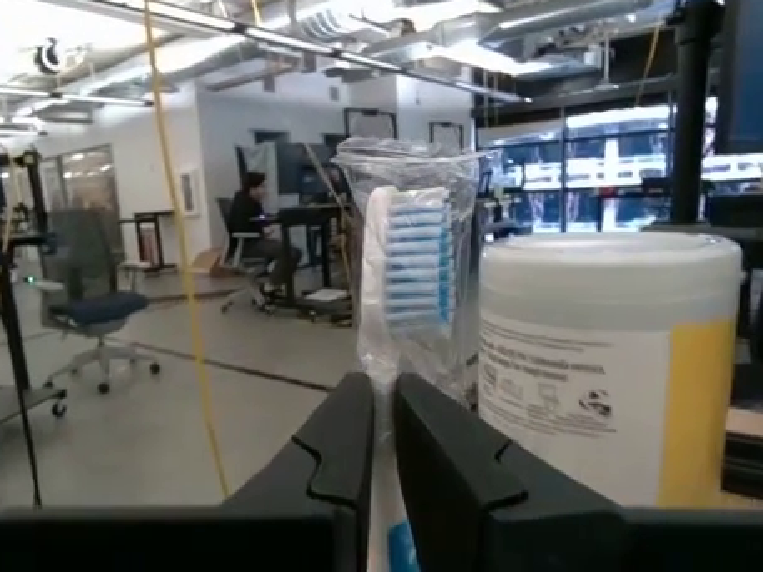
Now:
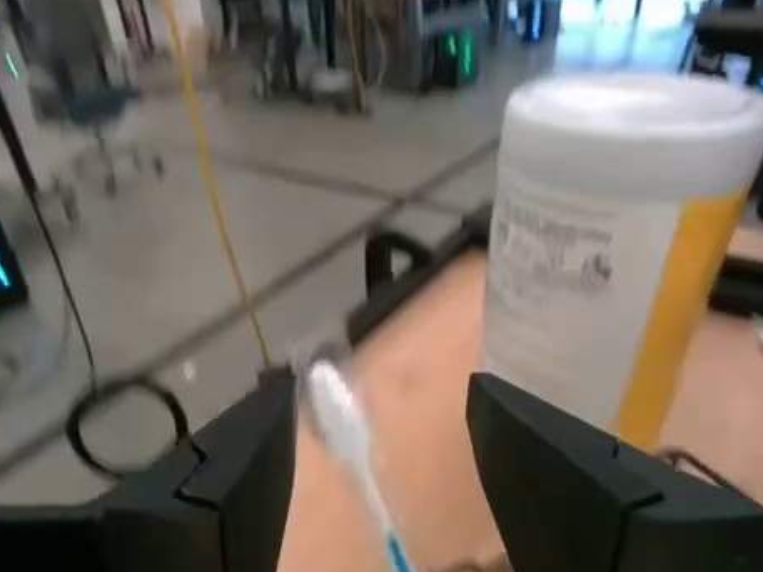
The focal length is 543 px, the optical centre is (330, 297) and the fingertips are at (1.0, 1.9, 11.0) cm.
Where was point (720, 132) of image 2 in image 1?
[692, 256]
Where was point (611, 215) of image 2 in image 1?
[601, 345]
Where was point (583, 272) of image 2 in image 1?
[581, 408]
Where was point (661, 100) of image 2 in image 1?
[630, 242]
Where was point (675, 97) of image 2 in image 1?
[642, 240]
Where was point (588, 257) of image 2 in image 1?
[584, 393]
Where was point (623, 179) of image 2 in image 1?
[605, 306]
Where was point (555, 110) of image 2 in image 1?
[527, 250]
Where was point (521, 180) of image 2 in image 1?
[502, 319]
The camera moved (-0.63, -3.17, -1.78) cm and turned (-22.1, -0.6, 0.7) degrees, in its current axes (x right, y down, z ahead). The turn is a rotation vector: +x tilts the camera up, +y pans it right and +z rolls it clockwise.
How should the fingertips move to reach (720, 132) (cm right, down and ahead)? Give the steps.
In image 1: (692, 256)
Lens distortion: small
With the camera's turn undone = (692, 256) rotated by (22.1, 0.6, -0.7) degrees = (741, 21)
Disparity in y = 21 - 132 = -111 px
Pixels from centre = 21 - 297 = -276 px
Depth = (focal length * move down - pixels from centre * move ahead) / disparity = (543 * (-3.17) - (-276) * (-1.78)) / (-111) = (-1721.31 - 491.28) / (-111) = -2212.59 / (-111) = 19.9 cm
Right of the camera ~ 14.5 cm
Down from the camera ~ -6.1 cm
Offset = (right, down, depth) - fingertips = (14.5, -6.1, 19.9) - (1.0, 1.9, 11.0) = (13.5, -8.0, 8.9) cm
Between the fingers? no
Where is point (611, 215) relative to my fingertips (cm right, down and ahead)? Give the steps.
In image 1: (601, 345)
Lens distortion: small
With the camera's turn undone = (601, 345) rotated by (22.1, 0.6, -0.7) degrees = (619, 127)
Disparity in y = 127 - 215 = -88 px
Pixels from centre = 127 - 297 = -170 px
Depth = (focal length * move down - pixels from centre * move ahead) / disparity = (543 * (-3.17) - (-170) * (-1.78)) / (-88) = (-1721.31 - 302.6) / (-88) = -2023.91 / (-88) = 23.0 cm
Right of the camera = (x - centre x) * depth / focal length = (611 - 330) * 23.0 / 543 = 11.9 cm
Down from the camera = (y - centre y) * depth / focal length = (215 - 297) * 23.0 / 543 = -3.5 cm
Offset = (right, down, depth) - fingertips = (11.9, -3.5, 23.0) - (1.0, 1.9, 11.0) = (10.9, -5.4, 12.0) cm
Between the fingers? no
